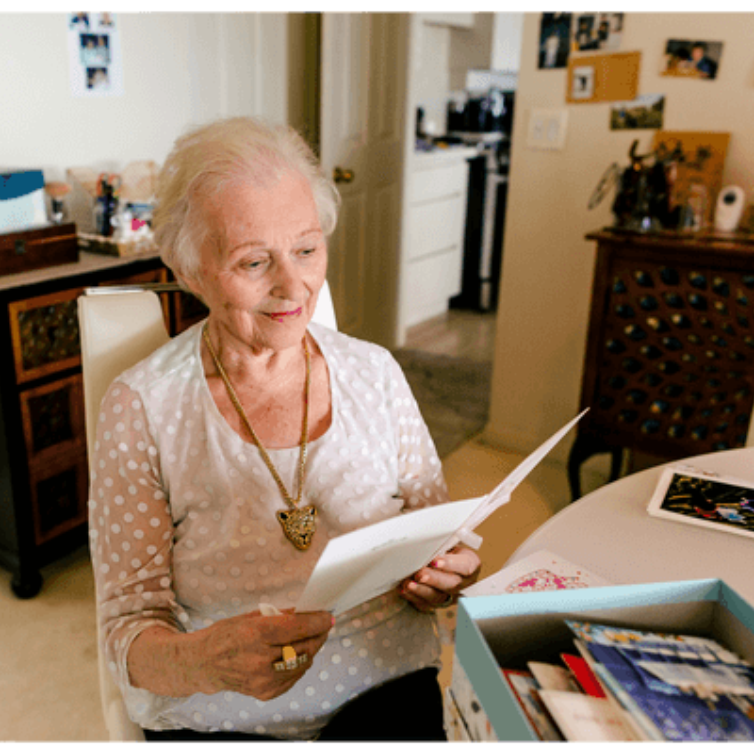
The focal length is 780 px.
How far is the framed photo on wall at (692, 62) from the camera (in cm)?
232.0
